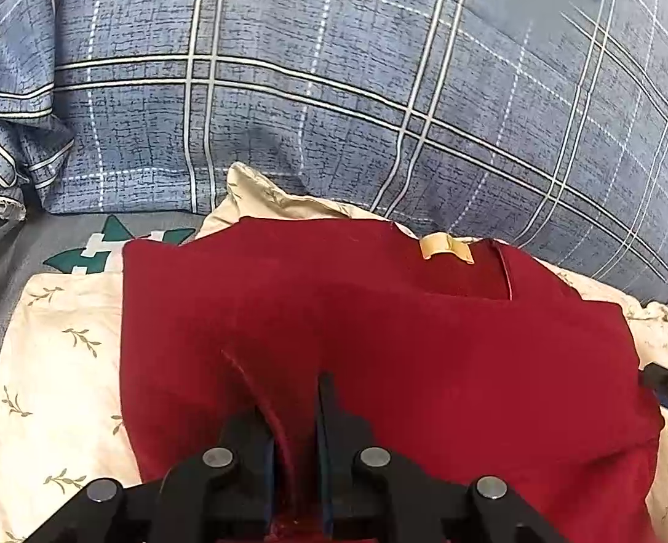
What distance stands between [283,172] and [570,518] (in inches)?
11.70

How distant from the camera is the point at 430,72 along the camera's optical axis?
0.224 m

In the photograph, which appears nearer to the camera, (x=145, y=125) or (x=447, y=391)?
(x=447, y=391)

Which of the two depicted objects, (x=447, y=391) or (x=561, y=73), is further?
(x=561, y=73)

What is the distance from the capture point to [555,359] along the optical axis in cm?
21.8

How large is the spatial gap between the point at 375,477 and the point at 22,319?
0.211 m

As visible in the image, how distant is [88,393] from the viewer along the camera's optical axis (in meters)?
0.149

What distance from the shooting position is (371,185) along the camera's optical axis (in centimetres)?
26.9

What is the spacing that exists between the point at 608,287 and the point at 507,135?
0.266m

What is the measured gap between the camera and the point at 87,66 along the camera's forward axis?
0.180 m

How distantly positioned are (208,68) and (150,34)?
4.6 cm

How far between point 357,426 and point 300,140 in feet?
0.630

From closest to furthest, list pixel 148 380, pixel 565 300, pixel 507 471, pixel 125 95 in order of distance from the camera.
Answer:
pixel 148 380, pixel 507 471, pixel 125 95, pixel 565 300

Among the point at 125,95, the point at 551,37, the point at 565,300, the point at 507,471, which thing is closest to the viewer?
the point at 507,471

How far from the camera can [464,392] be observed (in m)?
0.178

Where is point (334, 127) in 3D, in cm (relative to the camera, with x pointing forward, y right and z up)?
(23.4, 0.2, 9.4)

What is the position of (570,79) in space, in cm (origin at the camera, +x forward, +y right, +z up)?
(24.3, 20.3, 16.1)

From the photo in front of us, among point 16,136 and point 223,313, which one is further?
point 16,136

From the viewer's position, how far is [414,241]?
0.950 feet

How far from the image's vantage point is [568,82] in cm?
24.4

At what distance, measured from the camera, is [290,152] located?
237mm

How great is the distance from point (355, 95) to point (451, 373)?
0.175 metres

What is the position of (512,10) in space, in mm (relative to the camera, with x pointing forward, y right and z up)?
(208, 137, 192)
